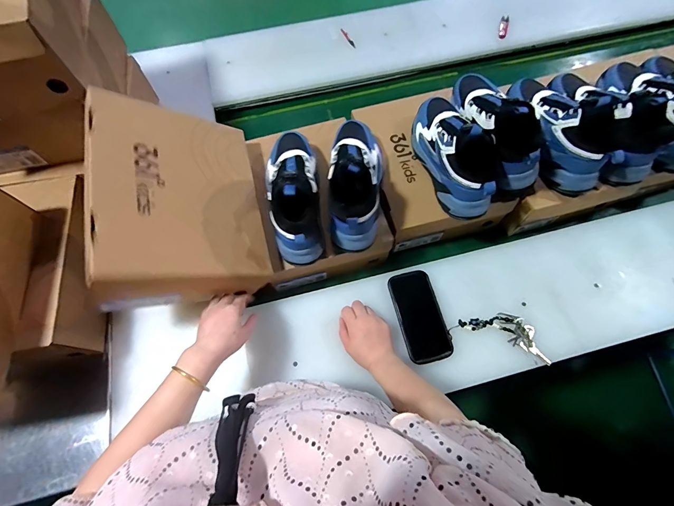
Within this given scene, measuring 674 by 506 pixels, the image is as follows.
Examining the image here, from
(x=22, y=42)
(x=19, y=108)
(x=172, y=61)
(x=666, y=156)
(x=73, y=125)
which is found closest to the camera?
(x=22, y=42)

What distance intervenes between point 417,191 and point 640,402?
1.35 meters

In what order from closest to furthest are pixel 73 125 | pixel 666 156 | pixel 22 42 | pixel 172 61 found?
pixel 22 42, pixel 73 125, pixel 666 156, pixel 172 61

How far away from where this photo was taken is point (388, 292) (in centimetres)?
64.8

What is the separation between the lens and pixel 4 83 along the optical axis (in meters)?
0.47

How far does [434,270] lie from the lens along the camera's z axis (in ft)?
2.16

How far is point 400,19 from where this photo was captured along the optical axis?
0.96m

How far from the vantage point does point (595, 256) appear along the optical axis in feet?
2.22

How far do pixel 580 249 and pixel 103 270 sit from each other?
83.3cm

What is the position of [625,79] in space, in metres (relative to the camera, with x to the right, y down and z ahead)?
(0.600, -0.360, 0.694)

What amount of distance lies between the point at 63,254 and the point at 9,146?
207 millimetres

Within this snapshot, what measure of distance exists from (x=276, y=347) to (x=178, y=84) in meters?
0.75

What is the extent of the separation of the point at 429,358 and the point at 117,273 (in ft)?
1.64

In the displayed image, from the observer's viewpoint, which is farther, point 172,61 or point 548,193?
point 172,61

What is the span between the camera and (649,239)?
68.5 centimetres

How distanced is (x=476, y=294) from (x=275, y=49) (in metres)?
0.83

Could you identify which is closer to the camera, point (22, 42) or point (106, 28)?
point (22, 42)

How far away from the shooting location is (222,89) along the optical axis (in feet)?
2.86

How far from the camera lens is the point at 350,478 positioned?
217mm

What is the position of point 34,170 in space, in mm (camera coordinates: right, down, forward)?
(-558, -151, 616)

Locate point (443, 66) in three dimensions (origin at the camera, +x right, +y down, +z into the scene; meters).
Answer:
(0.291, -0.513, 0.919)

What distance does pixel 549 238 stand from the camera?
68.7cm

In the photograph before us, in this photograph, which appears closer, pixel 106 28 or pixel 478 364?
pixel 478 364
